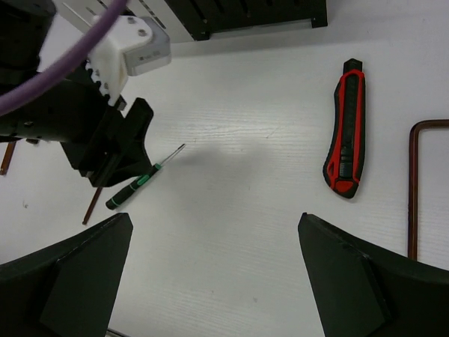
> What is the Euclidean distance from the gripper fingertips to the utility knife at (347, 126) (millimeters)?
Approx. 237 mm.
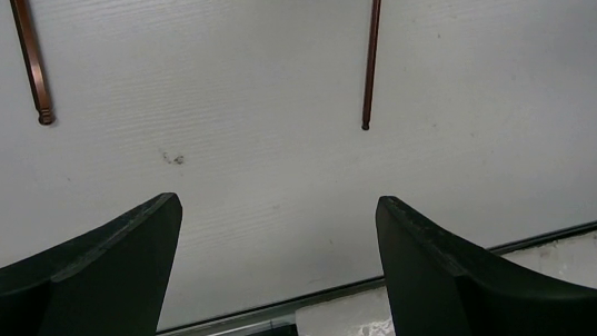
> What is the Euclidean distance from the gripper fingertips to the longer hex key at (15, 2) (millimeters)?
Approx. 276 mm.
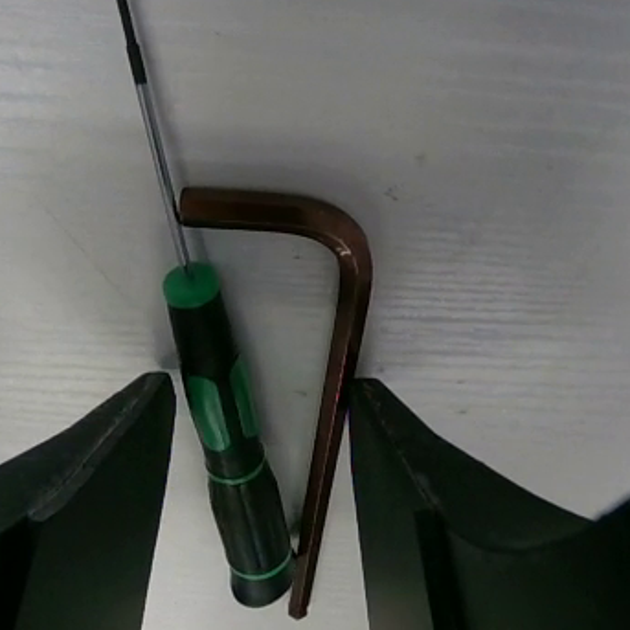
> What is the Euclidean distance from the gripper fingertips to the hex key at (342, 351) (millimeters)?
Approx. 20 mm.
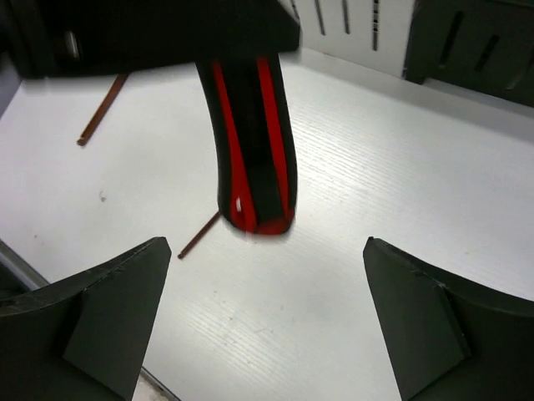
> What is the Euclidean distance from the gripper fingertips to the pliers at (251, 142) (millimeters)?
Approx. 46 mm.
